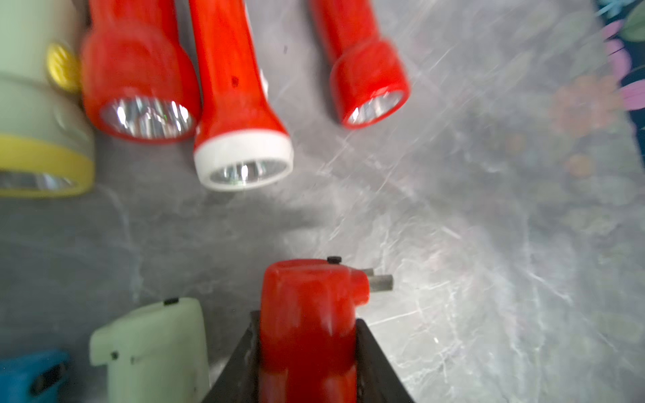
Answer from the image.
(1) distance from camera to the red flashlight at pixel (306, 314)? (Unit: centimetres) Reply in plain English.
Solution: From the lens, the red flashlight at pixel (306, 314) is about 6.8 centimetres away.
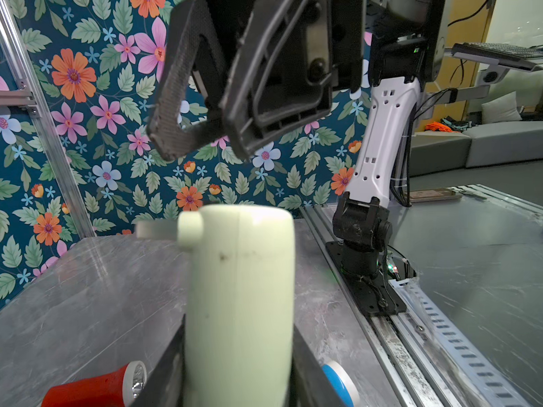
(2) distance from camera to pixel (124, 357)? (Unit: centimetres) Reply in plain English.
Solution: From the lens, pixel (124, 357) is about 33.8 centimetres away.
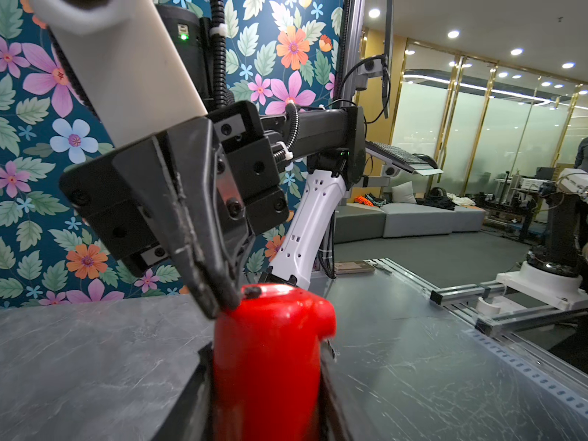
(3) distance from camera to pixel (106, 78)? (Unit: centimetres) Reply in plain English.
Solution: From the lens, pixel (106, 78) is about 10.0 centimetres away.
